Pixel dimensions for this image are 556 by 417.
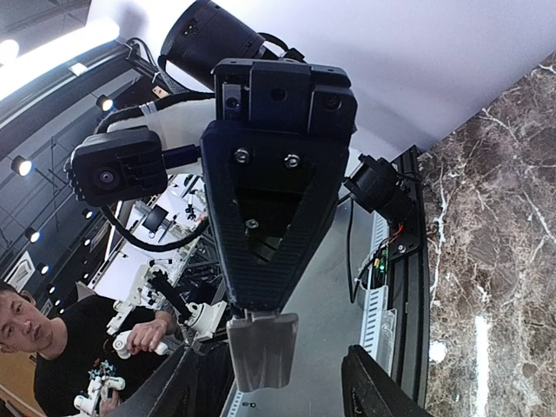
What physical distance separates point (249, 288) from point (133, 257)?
3.679 m

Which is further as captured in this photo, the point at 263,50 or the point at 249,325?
the point at 263,50

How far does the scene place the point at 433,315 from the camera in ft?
1.133

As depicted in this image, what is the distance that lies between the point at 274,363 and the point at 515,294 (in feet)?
1.055

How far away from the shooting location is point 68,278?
135.21 inches

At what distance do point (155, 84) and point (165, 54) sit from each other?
0.619 metres

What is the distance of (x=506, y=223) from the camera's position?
0.315 meters

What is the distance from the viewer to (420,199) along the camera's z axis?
52.1 centimetres

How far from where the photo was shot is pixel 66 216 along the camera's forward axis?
3663 millimetres

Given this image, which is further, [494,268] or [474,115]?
[474,115]

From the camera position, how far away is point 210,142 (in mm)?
125

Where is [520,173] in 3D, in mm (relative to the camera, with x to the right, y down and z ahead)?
(368, -53, 327)

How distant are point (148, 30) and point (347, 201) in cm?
69.1

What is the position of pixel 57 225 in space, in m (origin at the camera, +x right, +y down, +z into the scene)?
(-3.050, 0.232, 3.537)

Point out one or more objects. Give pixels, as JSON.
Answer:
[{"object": "person", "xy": [26, 330]}]

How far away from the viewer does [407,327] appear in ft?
1.216

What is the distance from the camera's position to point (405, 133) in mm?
647

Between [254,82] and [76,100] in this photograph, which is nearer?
[254,82]
